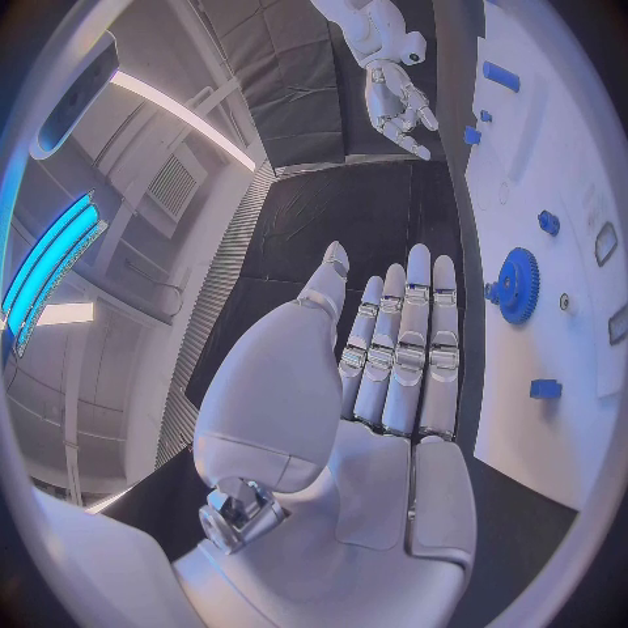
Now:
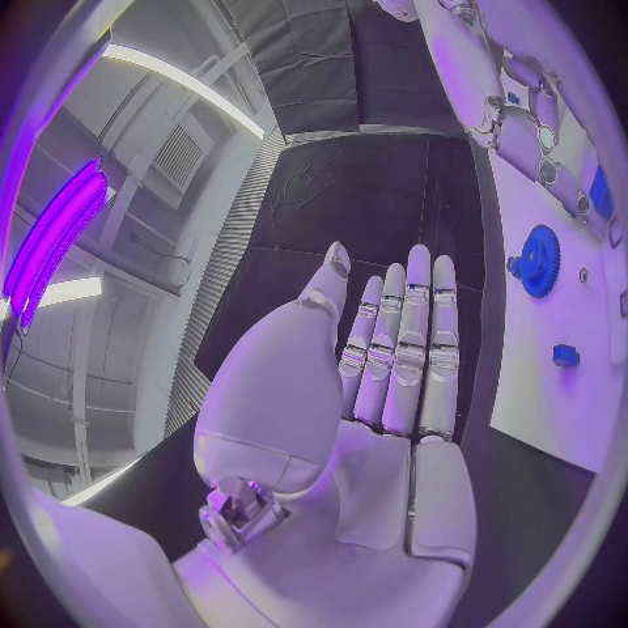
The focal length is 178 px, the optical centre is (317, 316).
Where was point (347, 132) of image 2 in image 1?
[333, 164]
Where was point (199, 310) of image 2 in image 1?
[191, 340]
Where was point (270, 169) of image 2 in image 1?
[261, 201]
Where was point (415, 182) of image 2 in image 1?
[399, 208]
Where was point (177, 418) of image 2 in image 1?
[168, 448]
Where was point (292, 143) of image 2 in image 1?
[281, 176]
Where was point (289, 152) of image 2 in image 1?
[279, 184]
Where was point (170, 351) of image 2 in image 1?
[162, 380]
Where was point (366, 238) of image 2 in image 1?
[354, 266]
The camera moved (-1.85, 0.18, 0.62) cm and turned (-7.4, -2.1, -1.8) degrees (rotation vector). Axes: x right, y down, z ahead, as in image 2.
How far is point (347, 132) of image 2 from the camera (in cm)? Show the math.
Match in image 1: (333, 164)
Lens distortion: too large to triangulate
Estimated depth: about 98.2 cm
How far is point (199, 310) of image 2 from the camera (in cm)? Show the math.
Match in image 1: (191, 340)
Lens distortion: too large to triangulate
Estimated depth: about 133.0 cm
